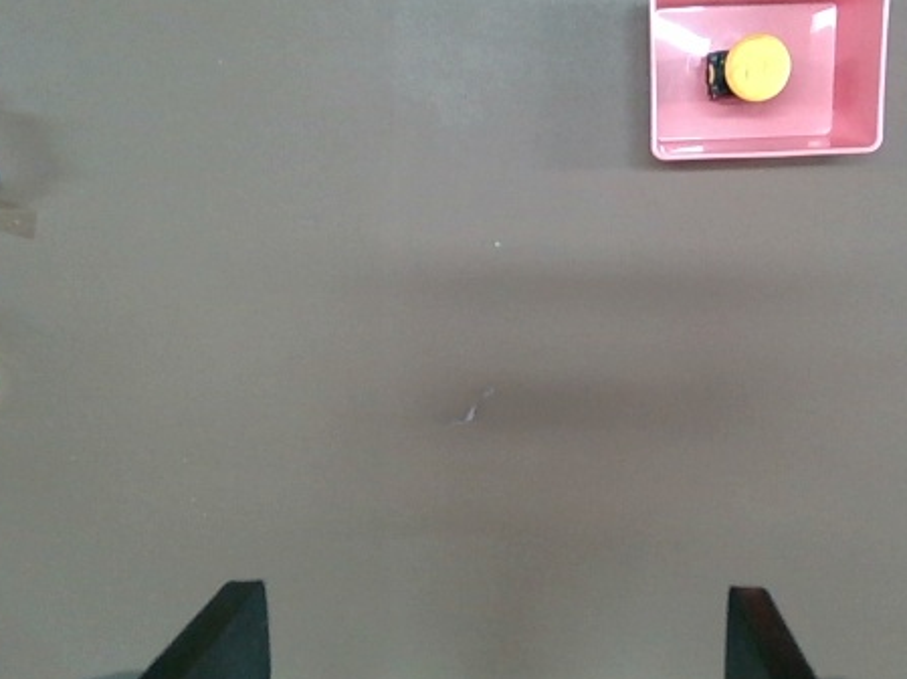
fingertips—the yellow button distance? 38.9 cm
